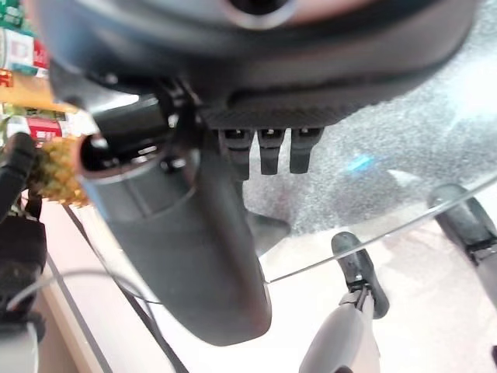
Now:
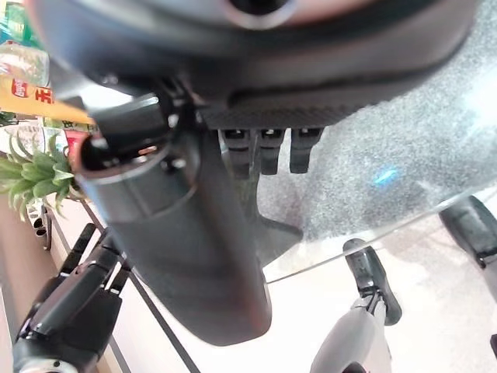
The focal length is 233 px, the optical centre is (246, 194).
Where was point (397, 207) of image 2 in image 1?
[386, 199]
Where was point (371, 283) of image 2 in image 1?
[360, 277]
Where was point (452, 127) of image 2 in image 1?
[444, 116]
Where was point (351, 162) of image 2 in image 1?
[340, 153]
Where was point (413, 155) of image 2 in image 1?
[404, 146]
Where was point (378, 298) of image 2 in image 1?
[366, 293]
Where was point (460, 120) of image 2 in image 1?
[453, 108]
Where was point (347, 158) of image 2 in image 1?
[336, 149]
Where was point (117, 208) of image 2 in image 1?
on the gripper
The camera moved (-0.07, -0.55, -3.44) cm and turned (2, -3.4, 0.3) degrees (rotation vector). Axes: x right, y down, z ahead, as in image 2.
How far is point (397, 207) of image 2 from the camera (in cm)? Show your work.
Same point in image 1: (386, 199)
Lens distortion: small
With the camera's turn undone = (386, 199) rotated by (-2, 3.4, -0.3) degrees = (406, 207)
Shift in x = 406 − 397 = 9 px, too small to triangulate
Depth ≈ 57.5 cm
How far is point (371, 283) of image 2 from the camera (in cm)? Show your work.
Same point in image 1: (360, 277)
Lens distortion: small
With the camera's turn undone = (360, 277) rotated by (-2, 3.4, -0.3) degrees = (380, 288)
Shift in x = 380 − 371 = 9 px, too small to triangulate
Depth ≈ 55.4 cm
